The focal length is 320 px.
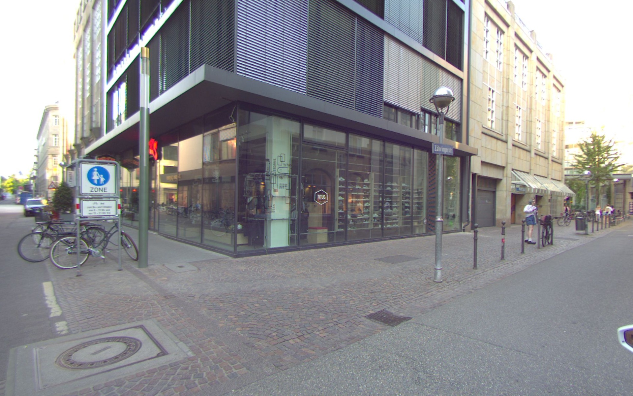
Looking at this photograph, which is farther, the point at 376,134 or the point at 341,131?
the point at 376,134

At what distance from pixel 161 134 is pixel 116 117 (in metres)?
6.86

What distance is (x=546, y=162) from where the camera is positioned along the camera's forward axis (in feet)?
94.6

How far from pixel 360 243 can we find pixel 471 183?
36.6ft

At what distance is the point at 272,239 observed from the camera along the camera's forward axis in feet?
31.1

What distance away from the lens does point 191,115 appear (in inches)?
394

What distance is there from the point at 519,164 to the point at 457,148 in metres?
11.8

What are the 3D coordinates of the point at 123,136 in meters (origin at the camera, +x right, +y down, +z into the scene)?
(-8.35, -2.61, 13.86)

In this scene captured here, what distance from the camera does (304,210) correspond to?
11.6 metres

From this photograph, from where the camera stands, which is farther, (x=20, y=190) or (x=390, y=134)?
(x=20, y=190)

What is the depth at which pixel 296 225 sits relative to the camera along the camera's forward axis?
9.61 meters

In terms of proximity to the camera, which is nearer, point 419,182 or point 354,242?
point 354,242

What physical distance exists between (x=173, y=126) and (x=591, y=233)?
21.0 meters

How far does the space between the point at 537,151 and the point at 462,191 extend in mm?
15593

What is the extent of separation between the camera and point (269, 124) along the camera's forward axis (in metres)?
9.43

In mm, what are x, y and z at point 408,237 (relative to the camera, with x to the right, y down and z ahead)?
(3535, 1410, 12852)

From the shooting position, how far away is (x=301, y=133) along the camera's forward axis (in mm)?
9719

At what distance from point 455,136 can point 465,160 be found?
1.50 meters

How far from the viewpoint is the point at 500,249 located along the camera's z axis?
9216mm

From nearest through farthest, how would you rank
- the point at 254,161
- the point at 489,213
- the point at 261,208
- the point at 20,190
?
the point at 261,208 → the point at 254,161 → the point at 489,213 → the point at 20,190

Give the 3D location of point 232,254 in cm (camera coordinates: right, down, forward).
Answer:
(-217, 130, 815)

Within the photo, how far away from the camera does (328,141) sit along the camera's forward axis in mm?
10374

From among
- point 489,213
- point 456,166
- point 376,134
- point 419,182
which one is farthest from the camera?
point 489,213
